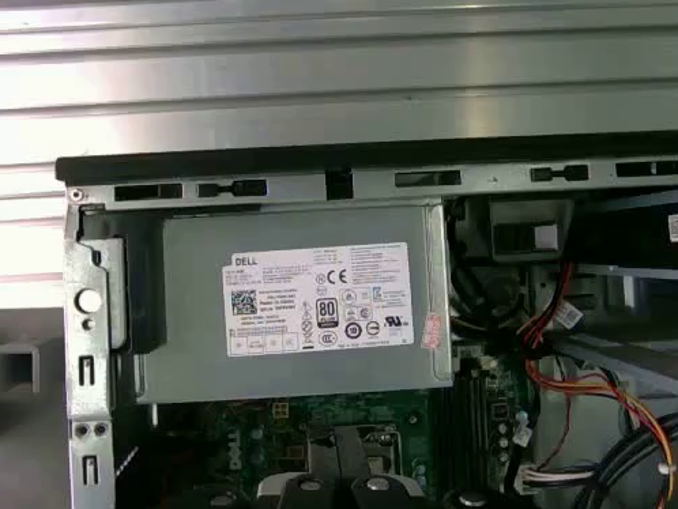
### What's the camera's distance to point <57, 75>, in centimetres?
~36.5 centimetres

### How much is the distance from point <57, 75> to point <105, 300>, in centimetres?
~24.5 centimetres

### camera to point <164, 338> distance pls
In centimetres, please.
~21.7 centimetres

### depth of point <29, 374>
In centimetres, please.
~34.3 centimetres

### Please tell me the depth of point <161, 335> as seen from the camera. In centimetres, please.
~21.7 centimetres

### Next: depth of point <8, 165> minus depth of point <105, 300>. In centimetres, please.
~16.1 centimetres

